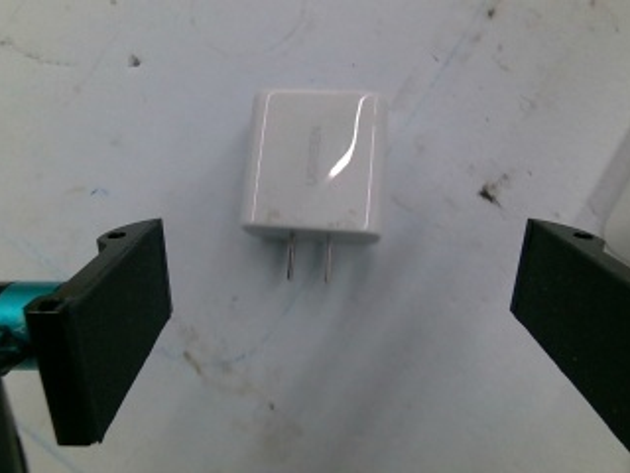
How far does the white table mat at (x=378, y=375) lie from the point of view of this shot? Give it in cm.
15.4 cm

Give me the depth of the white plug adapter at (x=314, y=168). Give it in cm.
14.0 cm

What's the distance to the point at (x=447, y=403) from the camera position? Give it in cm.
15.1 cm

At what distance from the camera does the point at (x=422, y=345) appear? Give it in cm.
15.5 cm

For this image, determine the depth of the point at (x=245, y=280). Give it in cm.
16.3 cm

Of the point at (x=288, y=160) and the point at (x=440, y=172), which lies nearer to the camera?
the point at (x=288, y=160)

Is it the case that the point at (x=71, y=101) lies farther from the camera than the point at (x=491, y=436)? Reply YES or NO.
YES

